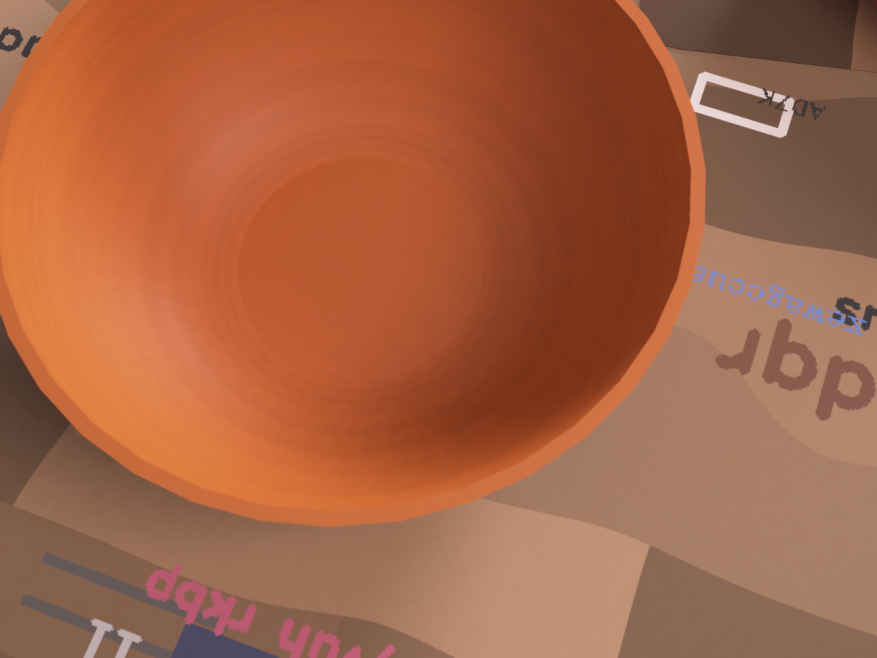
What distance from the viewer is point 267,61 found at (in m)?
0.297

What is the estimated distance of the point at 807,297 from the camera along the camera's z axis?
0.293 metres

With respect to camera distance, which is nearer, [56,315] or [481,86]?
[56,315]

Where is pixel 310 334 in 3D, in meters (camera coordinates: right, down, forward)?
(-0.030, 0.001, 0.287)

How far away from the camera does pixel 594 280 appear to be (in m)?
0.273

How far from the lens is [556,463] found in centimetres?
27.9

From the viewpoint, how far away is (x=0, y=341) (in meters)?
0.291

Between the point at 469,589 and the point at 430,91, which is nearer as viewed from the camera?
the point at 469,589

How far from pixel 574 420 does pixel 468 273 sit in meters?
0.068

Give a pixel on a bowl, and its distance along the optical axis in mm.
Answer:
(345, 240), 295 mm

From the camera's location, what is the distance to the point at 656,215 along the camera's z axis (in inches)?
10.20

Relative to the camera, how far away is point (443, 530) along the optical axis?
27.3 centimetres

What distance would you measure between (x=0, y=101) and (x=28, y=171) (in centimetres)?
6.9

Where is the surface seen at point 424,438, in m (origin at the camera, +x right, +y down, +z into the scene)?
(-0.003, 0.024, 0.268)

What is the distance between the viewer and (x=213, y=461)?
24.9 centimetres

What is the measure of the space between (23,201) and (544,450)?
4.83 inches

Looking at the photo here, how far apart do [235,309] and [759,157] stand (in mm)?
138
